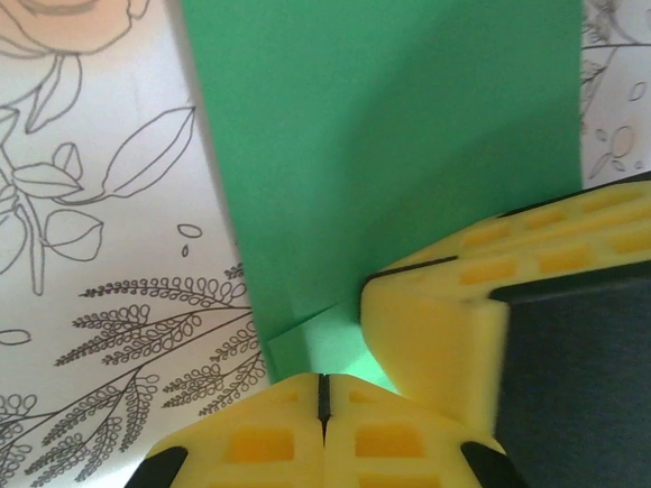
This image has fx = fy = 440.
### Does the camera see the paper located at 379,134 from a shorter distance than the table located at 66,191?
no

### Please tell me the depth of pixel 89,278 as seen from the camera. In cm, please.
7.6 centimetres

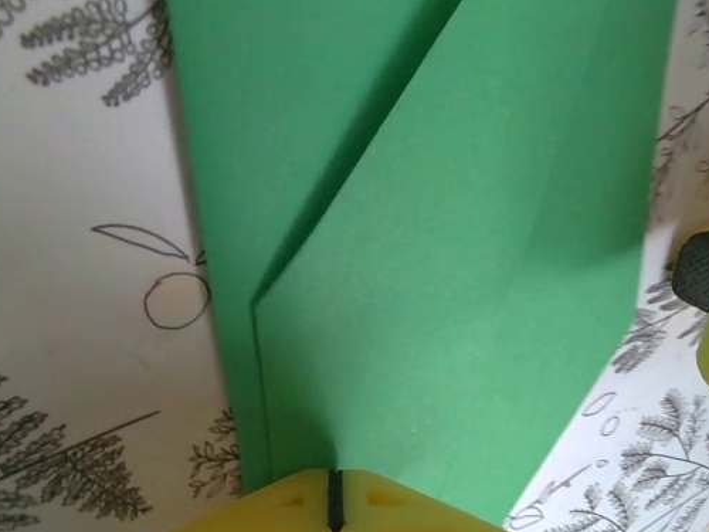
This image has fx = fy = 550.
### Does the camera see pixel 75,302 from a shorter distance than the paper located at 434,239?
yes

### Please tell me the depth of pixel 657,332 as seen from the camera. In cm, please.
14.1 centimetres

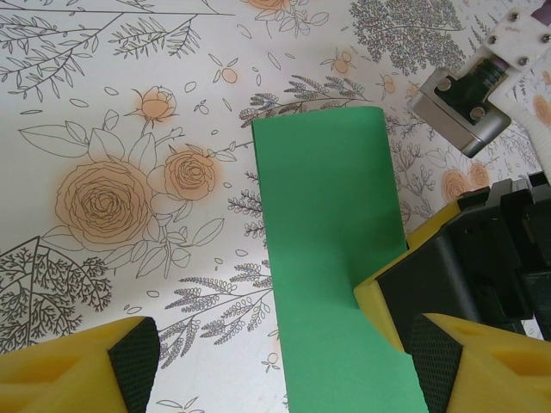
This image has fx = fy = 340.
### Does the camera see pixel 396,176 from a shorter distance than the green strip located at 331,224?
no

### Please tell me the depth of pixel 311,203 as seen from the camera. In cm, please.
19.8 centimetres

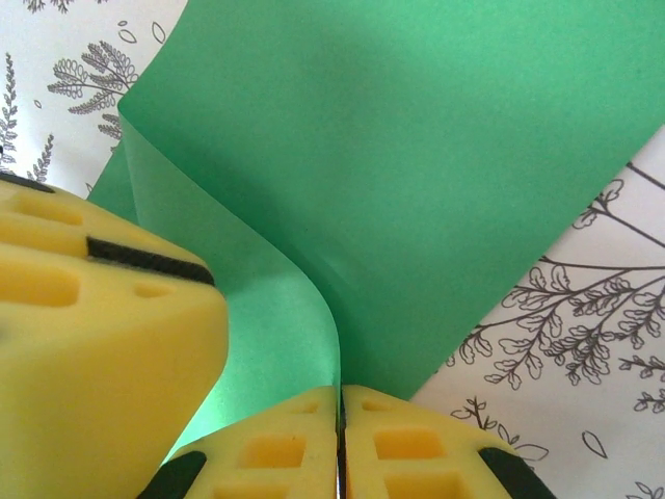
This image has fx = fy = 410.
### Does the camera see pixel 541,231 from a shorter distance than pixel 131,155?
yes

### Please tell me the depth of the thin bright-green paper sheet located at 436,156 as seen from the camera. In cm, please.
7.8 centimetres

